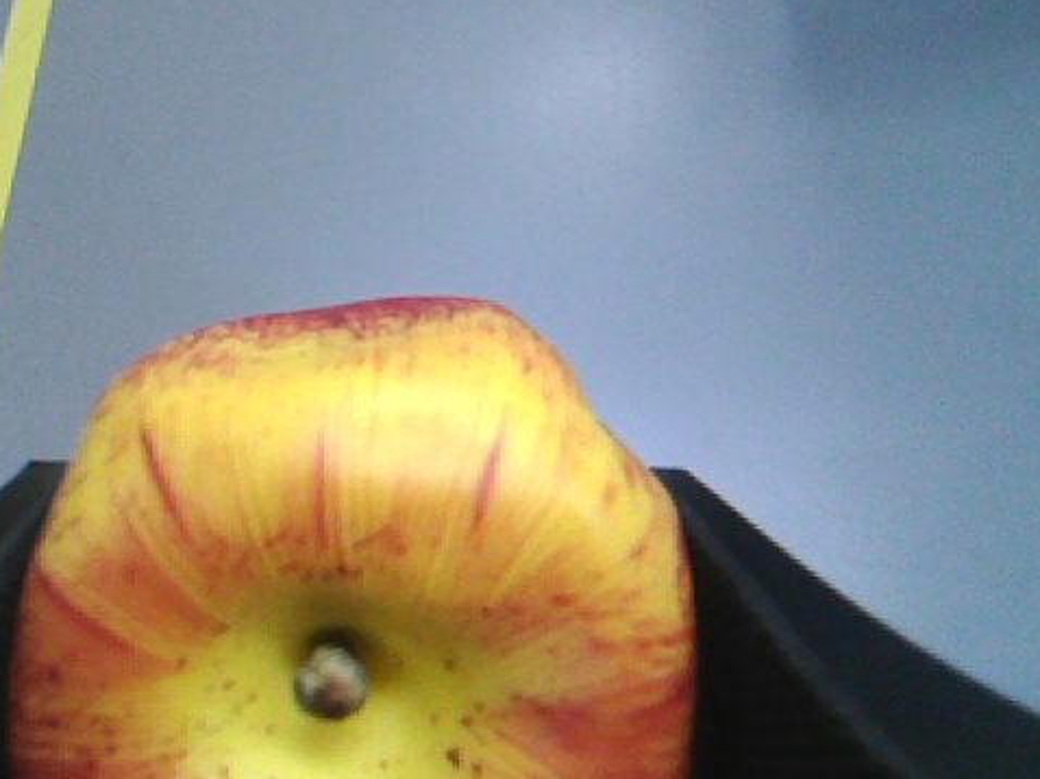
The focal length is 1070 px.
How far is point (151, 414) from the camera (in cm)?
9.7
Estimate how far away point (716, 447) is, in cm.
115.5
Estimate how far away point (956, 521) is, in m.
1.091
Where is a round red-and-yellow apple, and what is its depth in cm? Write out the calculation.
Position in the image: (357, 579)
Edges: (31, 564), (686, 564)
Apparent span = 686 − 31 = 655 px
Real span ≈ 5.9 cm
Distance from the camera = focal length × real span ÷ apparent span = 1070 × 5.9 ÷ 655 = 9.6 cm
